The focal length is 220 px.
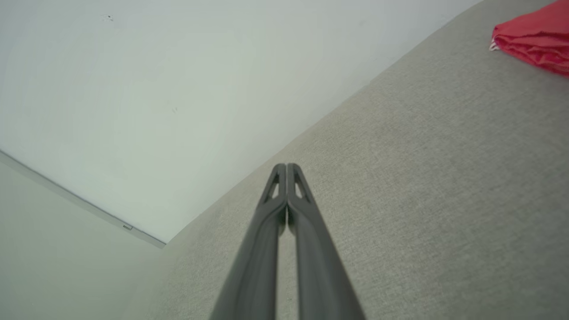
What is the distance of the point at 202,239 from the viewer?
48.6 centimetres

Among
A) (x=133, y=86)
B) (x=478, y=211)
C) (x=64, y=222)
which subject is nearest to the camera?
(x=478, y=211)

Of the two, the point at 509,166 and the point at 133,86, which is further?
the point at 133,86

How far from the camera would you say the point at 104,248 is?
0.897m

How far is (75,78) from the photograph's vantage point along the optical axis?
0.601m

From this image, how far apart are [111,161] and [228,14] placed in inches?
26.85

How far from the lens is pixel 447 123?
223mm

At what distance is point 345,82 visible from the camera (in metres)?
0.608

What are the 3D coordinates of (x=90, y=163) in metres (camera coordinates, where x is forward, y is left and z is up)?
(0.810, 0.738, -0.027)

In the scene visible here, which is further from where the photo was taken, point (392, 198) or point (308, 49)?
point (308, 49)

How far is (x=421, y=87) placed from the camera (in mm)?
291

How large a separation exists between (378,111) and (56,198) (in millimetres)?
1219

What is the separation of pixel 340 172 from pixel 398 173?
0.078 m

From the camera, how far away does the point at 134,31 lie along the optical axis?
1.768 ft

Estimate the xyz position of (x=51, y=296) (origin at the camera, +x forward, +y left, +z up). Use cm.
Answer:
(69.6, 80.2, -48.6)

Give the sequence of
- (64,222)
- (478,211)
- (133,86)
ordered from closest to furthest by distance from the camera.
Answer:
(478,211) < (133,86) < (64,222)

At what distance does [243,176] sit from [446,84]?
2.166ft

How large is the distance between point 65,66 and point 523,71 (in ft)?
3.062

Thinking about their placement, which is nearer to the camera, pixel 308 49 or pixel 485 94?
pixel 485 94

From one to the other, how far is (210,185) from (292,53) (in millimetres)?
554

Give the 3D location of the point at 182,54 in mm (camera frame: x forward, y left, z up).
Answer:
(590, 276, 281)

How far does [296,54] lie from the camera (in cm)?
57.6

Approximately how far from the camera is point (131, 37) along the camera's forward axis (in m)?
0.553
